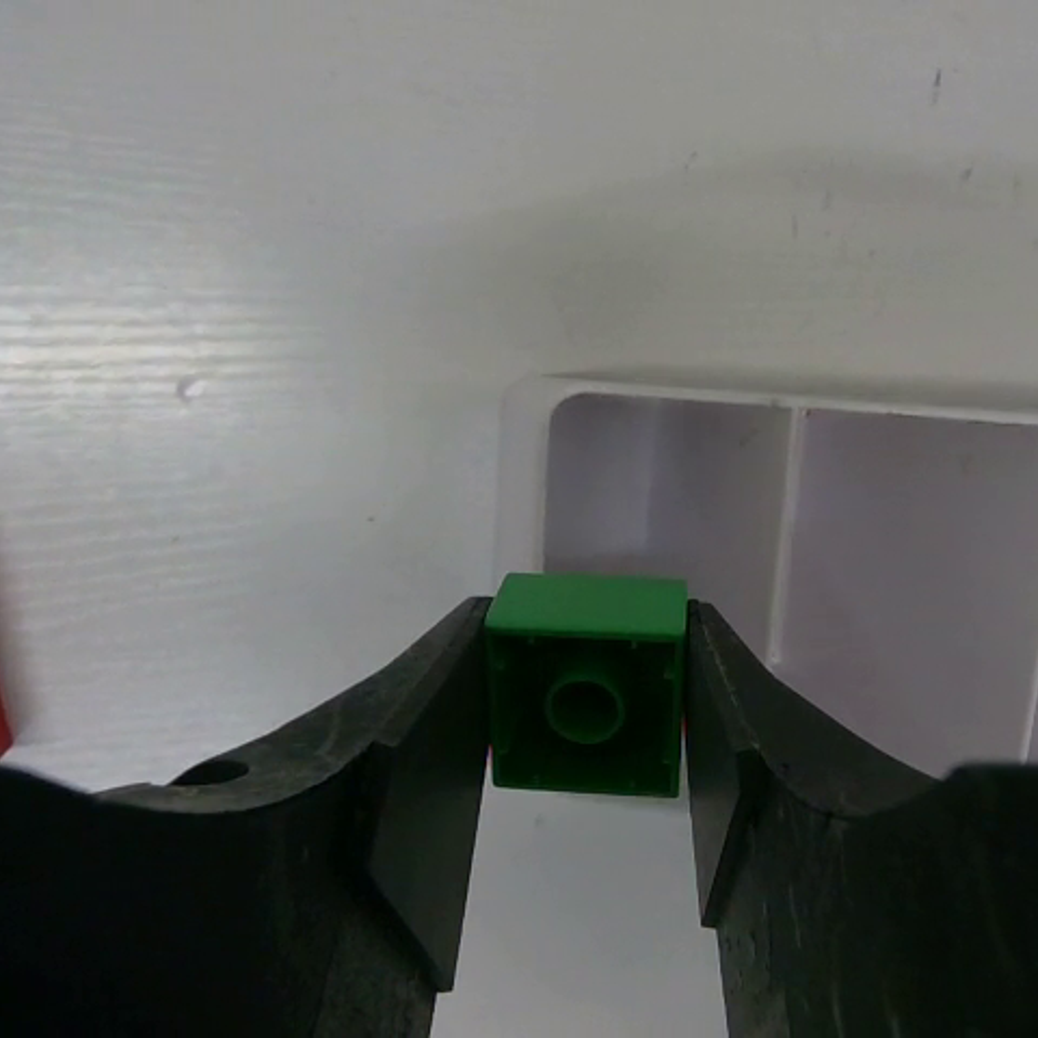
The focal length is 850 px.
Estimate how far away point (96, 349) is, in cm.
21.4
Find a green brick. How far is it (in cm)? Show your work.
Pixel: (584, 649)
Opposite edges: (579, 790), (587, 577)
Apparent size = sqrt((587 - 579)^2 + (790 - 577)^2) = 213 px
Physical size: about 3.5 cm
Depth = focal length * physical size / apparent size = 850 * 3.5 / 213 = 14.0 cm
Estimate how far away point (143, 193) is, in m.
0.210
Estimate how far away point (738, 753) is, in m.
0.083
